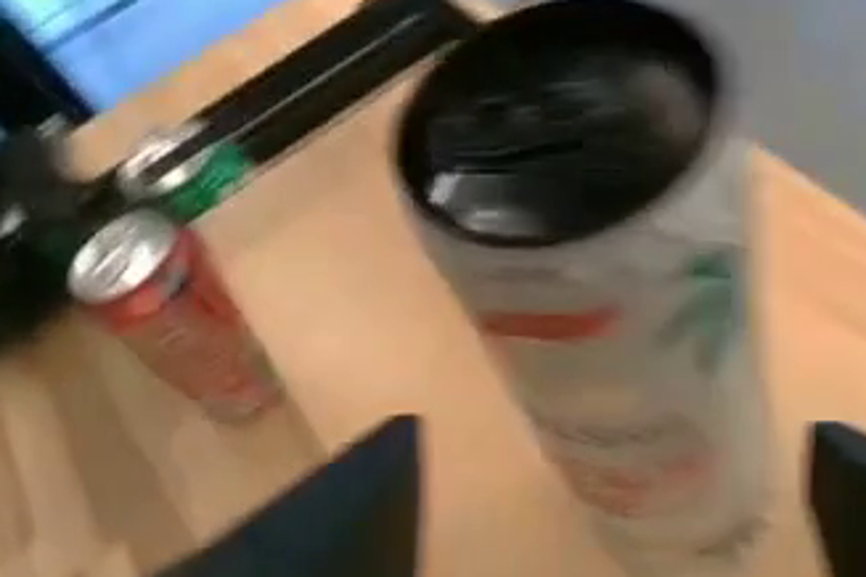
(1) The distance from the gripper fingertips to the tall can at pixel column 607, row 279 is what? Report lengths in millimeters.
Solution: The gap is 39 mm.
